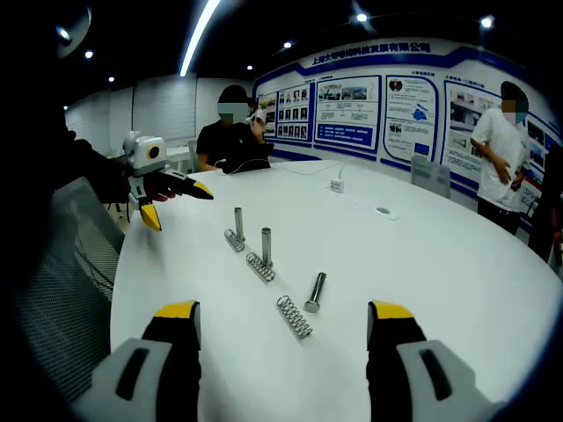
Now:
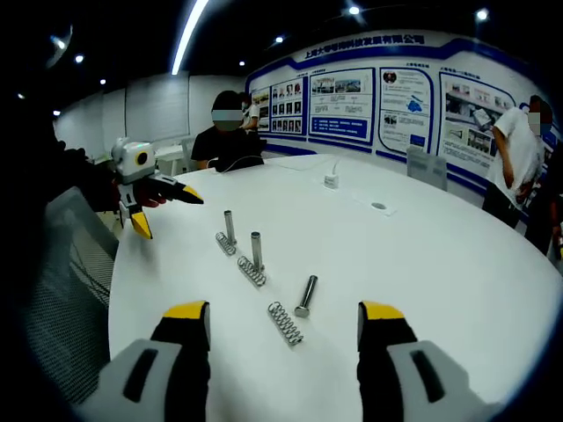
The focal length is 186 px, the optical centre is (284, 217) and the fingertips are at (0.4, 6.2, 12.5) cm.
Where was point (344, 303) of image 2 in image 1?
[352, 300]
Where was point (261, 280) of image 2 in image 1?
[270, 276]
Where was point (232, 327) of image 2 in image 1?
[239, 322]
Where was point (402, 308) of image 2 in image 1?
[408, 307]
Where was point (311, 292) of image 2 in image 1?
[320, 288]
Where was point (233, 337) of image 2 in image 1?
[239, 331]
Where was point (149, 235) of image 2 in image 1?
[158, 226]
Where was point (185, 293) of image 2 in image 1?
[191, 287]
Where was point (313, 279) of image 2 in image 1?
[322, 275]
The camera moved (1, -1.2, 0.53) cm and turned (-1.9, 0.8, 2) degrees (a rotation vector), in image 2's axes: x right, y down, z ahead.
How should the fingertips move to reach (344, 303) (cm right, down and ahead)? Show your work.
In image 1: (352, 300)
Lens distortion: noticeable, but triangulation still works here
Without the rotation = (352, 300) rotated by (1.9, -0.8, -2) degrees = (351, 290)
Disparity in y = 290 - 303 = -13 px
Pixels from centre = 290 - 217 = 73 px
Depth = (focal length · move down - pixels from centre · move ahead) / disparity = (186 · (-1.2) - 73 · 0.53) / (-13) = (-223.2 - 38.69) / (-13) = -261.89 / (-13) = 20.1 cm
Right of the camera ≈ 7.3 cm
Down from the camera ≈ 10.4 cm
From the fingertips = (right, down, depth) - fingertips = (7.3, 10.4, 20.1) - (0.4, 6.2, 12.5) = (6.9, 4.2, 7.6) cm
Is that point where the fingertips would close? no
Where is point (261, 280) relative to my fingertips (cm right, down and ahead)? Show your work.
In image 1: (270, 276)
Lens distortion: too large to triangulate
Depth by eye ≈ 22.4 cm
Right of the camera ≈ -2.9 cm
Down from the camera ≈ 7.9 cm
From the fingertips = (right, down, depth) - fingertips = (-2.9, 7.9, 22.4) - (0.4, 6.2, 12.5) = (-3.3, 1.7, 9.9) cm
Is that point where the fingertips would close? no
